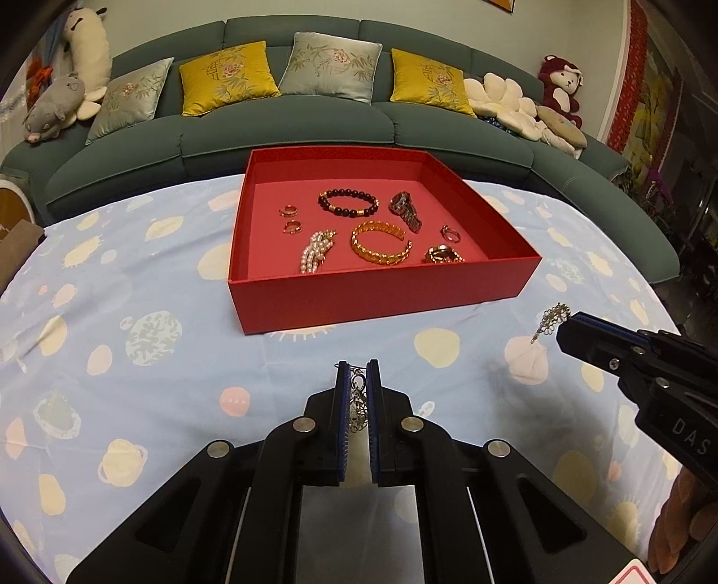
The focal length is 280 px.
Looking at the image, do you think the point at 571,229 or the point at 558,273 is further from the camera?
the point at 571,229

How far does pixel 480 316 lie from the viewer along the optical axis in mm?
212

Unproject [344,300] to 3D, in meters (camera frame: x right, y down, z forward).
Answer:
(-0.010, -0.001, 0.173)

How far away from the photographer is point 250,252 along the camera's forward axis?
228 millimetres

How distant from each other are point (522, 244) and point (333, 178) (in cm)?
24.7

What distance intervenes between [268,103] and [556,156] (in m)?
1.250

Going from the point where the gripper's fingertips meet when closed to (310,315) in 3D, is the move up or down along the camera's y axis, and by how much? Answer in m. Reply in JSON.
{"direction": "up", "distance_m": 0.026}

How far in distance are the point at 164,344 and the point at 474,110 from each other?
1488mm

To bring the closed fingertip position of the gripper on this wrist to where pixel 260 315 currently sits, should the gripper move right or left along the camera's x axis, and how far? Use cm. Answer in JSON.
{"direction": "left", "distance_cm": 6.1}

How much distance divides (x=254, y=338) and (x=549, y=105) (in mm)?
2301

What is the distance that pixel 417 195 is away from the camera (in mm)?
345

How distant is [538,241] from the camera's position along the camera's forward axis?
0.319 metres

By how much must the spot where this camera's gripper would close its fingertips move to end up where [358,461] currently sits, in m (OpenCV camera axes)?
(-0.001, 0.050, 0.001)

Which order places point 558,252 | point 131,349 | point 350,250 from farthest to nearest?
point 558,252 → point 350,250 → point 131,349

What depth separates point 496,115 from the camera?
3.352 feet

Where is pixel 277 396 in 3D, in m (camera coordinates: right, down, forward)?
(-0.048, 0.055, 0.150)

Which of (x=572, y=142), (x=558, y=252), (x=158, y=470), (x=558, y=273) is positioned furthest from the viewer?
(x=572, y=142)

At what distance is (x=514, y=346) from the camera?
19.5 cm

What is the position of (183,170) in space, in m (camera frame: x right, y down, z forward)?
(-0.569, -0.422, 0.690)

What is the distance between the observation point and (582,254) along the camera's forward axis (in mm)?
327

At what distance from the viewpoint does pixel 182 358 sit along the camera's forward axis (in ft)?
0.510

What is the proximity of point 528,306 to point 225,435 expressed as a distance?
0.264 meters

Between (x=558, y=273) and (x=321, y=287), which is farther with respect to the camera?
(x=558, y=273)

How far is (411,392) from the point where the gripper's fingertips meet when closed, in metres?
0.050

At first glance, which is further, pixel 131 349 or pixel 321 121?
pixel 321 121

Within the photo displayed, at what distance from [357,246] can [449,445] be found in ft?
0.642

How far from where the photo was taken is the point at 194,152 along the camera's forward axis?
654 mm
